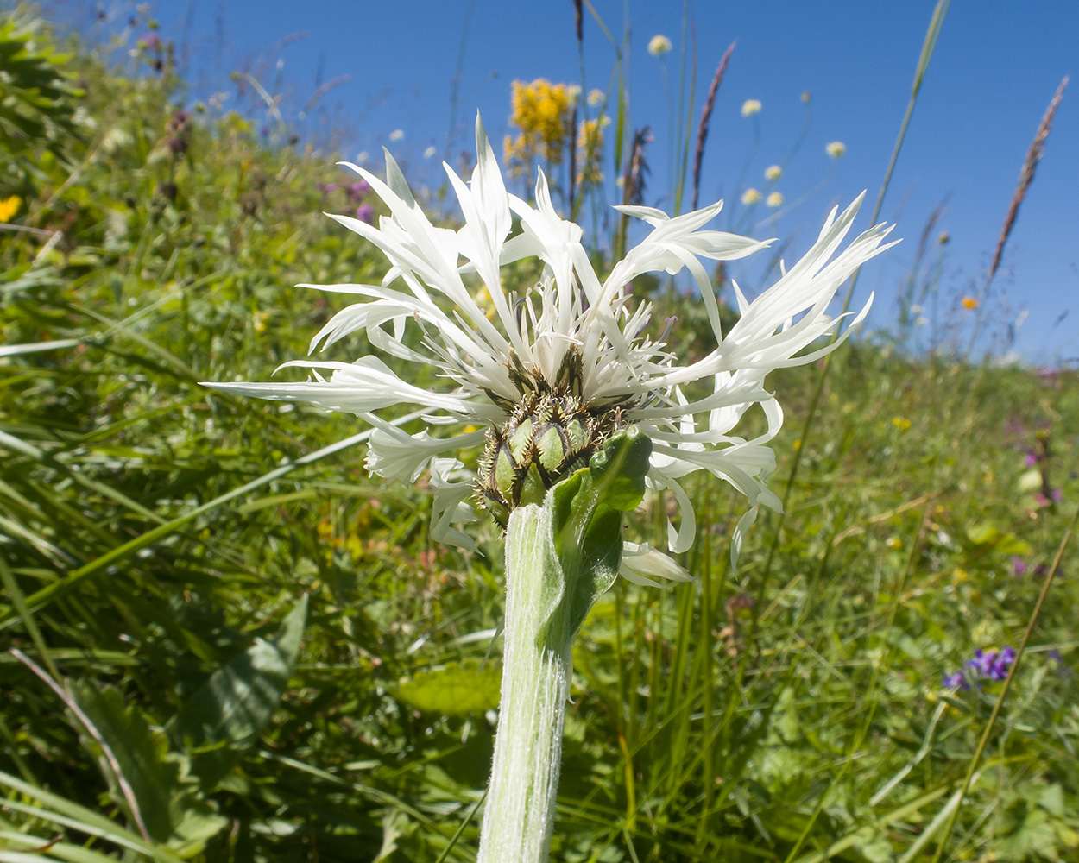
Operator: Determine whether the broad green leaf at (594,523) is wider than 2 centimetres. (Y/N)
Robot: N
